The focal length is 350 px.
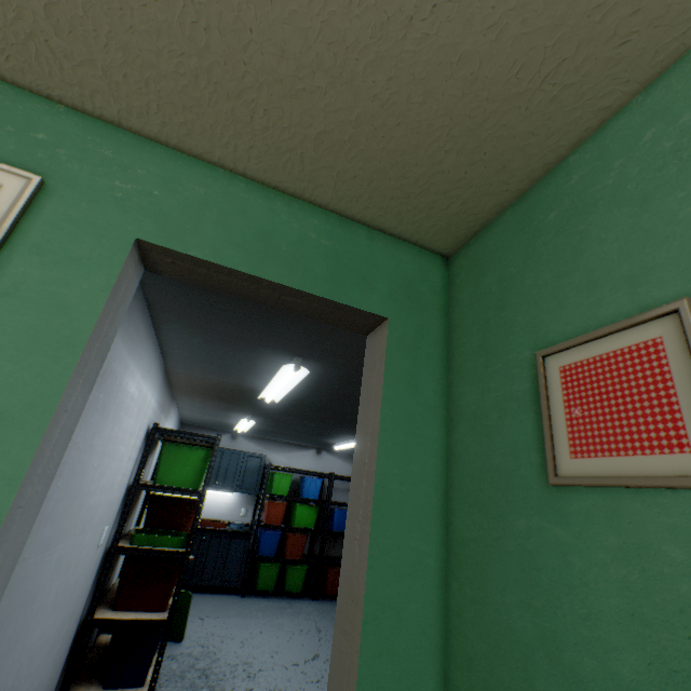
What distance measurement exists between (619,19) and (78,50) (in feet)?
4.59

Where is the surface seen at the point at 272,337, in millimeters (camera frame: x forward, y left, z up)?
(2188, 461, 51)

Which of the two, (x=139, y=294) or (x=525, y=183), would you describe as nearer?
(x=525, y=183)

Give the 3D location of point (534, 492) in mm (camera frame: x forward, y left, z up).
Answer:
(888, -487, -379)

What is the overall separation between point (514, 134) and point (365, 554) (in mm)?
1349

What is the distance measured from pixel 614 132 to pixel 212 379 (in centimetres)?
323

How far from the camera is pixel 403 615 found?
102cm

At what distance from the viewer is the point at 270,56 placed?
94cm

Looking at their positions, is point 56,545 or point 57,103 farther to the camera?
point 56,545

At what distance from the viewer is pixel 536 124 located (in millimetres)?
1011

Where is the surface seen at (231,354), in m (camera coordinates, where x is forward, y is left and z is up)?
(2.59, 0.85, -0.07)

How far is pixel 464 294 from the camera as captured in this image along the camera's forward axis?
140cm

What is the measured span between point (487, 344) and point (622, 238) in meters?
0.48

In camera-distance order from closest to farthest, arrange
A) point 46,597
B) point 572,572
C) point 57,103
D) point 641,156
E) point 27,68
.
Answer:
point 572,572
point 641,156
point 27,68
point 57,103
point 46,597

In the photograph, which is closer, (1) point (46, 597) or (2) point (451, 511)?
(2) point (451, 511)

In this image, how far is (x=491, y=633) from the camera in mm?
898

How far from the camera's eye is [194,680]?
2988 millimetres

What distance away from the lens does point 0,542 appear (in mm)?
781

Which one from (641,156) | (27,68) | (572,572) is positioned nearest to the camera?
(572,572)

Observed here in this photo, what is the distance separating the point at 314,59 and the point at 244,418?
4740 millimetres

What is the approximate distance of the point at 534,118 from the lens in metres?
0.99

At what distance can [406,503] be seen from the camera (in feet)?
3.72

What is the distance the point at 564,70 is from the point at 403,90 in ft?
1.33
